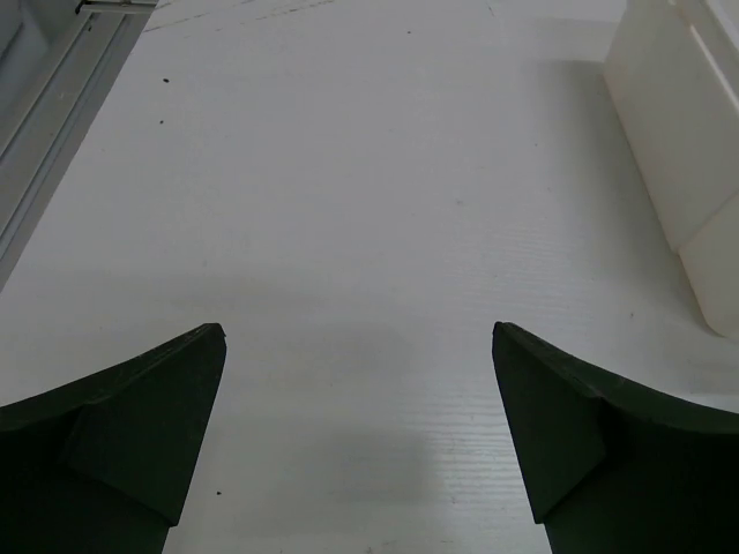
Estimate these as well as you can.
Q1. At what distance from the camera does the spot at <445, 399> appear (cm)? Number only.
A1. 20.7

Q2. Am I right that the spot at <154, 223> is closer to the camera than the spot at <551, 22>, or not? Return a boolean.
A2. true

Q3. What is the distance between the camera and the spot at <581, 376> (cm)? Number only.
A3. 9.4

Q4. How much distance lies between the spot at <547, 528> and the spot at <154, 223>, point to point (cm)? Number only.
A4. 24.0

Q5. From where this photo was taken, how far away is the spot at <86, 174> (cm)? Number only.
A5. 27.1

